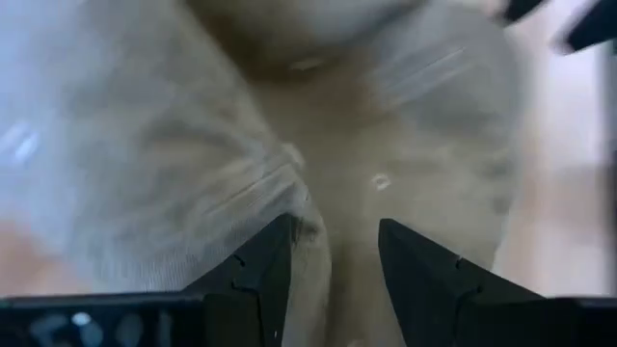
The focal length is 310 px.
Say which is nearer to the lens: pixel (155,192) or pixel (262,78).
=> pixel (155,192)
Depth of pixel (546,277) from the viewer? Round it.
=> 20cm
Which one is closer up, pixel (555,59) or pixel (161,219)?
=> pixel (161,219)
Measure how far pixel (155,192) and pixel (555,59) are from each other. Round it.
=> 34cm
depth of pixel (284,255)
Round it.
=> 9cm
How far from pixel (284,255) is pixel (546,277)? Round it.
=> 20cm
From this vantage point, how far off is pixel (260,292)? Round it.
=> 6cm
